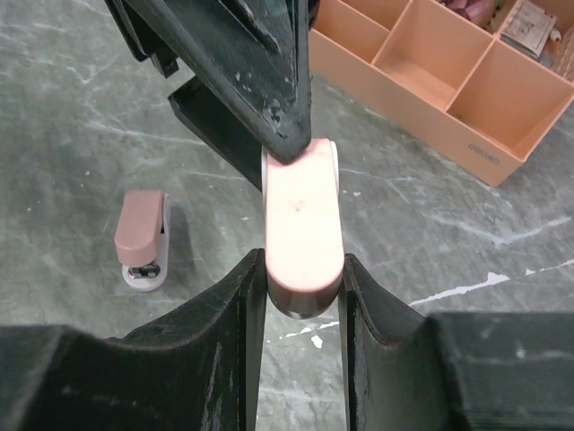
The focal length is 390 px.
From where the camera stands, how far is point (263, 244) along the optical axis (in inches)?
11.60

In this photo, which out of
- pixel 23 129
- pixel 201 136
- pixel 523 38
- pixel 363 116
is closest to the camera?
pixel 201 136

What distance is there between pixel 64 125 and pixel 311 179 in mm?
271

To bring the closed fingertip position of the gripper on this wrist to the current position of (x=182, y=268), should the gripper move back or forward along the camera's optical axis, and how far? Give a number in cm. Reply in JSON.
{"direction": "forward", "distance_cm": 12.8}

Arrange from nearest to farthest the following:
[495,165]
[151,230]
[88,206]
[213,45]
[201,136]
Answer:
[213,45]
[201,136]
[151,230]
[88,206]
[495,165]

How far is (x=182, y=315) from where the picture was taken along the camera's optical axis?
8.8 cm

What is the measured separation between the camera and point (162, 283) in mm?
270

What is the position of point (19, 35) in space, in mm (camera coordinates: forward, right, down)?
(355, -231, -156)

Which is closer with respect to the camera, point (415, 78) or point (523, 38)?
point (415, 78)

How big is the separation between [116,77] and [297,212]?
0.986ft

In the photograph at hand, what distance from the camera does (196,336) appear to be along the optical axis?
0.239ft

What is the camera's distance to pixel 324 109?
0.371 m

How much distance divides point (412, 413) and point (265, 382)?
220 mm

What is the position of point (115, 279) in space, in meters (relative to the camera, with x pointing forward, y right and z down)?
(0.267, -0.113, 0.042)

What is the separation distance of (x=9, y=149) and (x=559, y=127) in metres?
0.532

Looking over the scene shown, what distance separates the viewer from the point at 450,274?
1.006ft

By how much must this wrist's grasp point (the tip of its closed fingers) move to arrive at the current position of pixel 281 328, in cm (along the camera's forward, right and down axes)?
(11.8, -1.1, 5.9)

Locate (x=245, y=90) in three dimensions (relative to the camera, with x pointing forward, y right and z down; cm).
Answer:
(12.4, -1.3, -4.0)

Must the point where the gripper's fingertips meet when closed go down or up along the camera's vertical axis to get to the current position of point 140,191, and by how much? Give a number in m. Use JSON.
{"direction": "up", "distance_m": 0.034}

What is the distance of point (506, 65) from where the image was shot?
0.330 meters

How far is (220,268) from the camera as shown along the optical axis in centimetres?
28.1

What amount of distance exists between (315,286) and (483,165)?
0.307 m

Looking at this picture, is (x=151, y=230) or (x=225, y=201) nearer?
(x=151, y=230)

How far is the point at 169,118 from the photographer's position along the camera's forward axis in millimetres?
336

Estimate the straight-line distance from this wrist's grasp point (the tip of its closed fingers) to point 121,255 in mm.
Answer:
130

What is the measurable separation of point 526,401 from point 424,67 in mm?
406

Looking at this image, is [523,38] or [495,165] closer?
[495,165]
